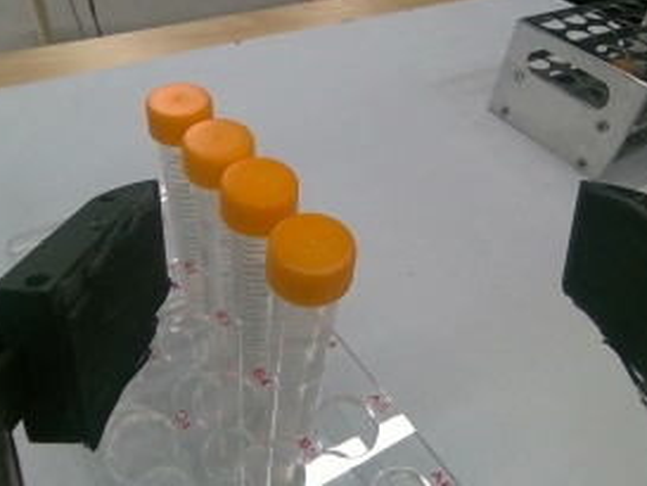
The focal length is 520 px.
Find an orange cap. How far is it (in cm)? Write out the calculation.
Position in the image: (311, 243)
Endpoints: (310, 214), (310, 307)
Size in the image = 307 - 214 = 93 px
True size: about 2.2 cm
Depth = focal length * true size / size in the image = 520 * 2.2 / 93 = 12.3 cm
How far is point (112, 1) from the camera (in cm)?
215.0
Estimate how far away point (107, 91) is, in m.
0.39
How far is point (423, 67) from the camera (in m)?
0.45
